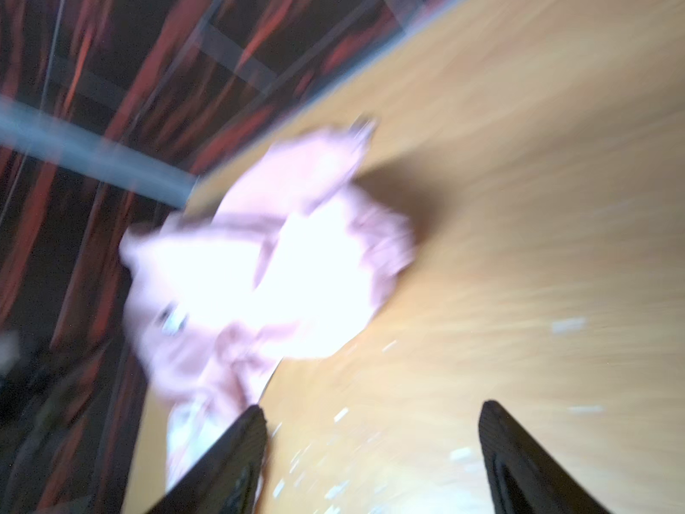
sensor-to-spot at pixel 428,318 distance: 23.8 centimeters
range to the spot at pixel 482,19: 26.4 centimeters
the spot at pixel 583,287/the spot at pixel 486,177 farther from lens: the spot at pixel 486,177
depth reading for the spot at pixel 634,483: 13.8 centimeters
viewer distance to the spot at pixel 161,400: 58.5 centimeters
range to the spot at pixel 301,97: 47.4 centimeters
the spot at pixel 428,318 / the spot at pixel 482,19 distance: 27.4 centimeters
